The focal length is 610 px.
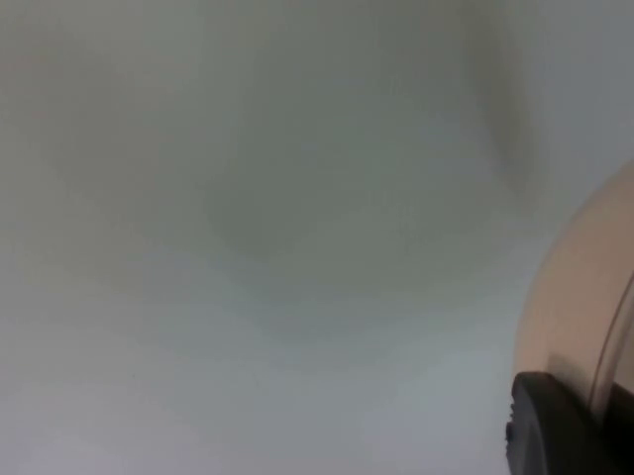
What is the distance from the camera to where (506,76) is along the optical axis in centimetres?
27.7

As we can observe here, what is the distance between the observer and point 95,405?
0.273 m

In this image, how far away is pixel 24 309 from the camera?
265 mm

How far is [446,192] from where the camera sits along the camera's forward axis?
279 millimetres

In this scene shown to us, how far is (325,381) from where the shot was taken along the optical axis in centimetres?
28.4

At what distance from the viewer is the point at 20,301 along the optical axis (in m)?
0.264

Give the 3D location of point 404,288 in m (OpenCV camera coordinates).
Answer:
(0.039, 0.019, 0.284)

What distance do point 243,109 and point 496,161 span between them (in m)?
0.118

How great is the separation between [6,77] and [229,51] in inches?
3.63

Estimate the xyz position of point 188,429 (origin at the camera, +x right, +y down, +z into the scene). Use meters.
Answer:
(-0.060, 0.083, 0.279)

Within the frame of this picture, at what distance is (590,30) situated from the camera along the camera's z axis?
0.915ft

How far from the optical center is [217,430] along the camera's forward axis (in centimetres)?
28.1

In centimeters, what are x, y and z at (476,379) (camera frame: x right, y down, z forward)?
(7.5, 6.3, 29.3)

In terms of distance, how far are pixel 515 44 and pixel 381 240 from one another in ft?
0.350

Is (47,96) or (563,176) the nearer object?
(47,96)

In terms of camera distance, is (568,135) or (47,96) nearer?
(47,96)

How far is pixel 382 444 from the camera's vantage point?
29.1cm

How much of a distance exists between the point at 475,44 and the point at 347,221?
98 mm

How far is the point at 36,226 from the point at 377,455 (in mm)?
186

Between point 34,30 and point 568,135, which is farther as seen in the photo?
point 568,135
